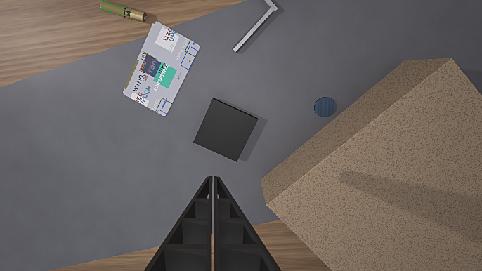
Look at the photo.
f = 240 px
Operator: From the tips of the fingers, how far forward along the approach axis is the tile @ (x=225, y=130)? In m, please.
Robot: 0.119
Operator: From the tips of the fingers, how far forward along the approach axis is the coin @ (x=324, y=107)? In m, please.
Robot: 0.120
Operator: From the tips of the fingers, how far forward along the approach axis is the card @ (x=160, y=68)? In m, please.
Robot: 0.139
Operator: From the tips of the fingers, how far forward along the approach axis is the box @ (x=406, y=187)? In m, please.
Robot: 0.058
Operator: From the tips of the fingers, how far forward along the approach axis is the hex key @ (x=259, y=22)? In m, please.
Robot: 0.129
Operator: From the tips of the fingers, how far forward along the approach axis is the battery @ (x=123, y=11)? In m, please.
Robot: 0.138
